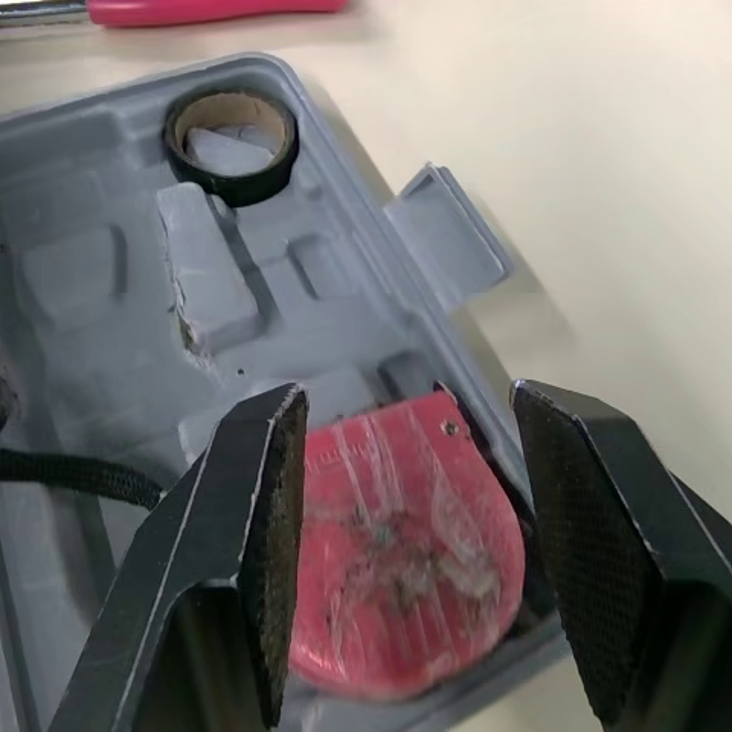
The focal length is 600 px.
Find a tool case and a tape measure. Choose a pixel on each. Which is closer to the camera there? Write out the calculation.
Tool case: at (64, 275), depth: about 16.8 cm
Tape measure: at (406, 551), depth: about 12.9 cm
Depths: 12.9 < 16.8
Answer: tape measure
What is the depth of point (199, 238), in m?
0.17
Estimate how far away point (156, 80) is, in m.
0.19
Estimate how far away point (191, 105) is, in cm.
18.9
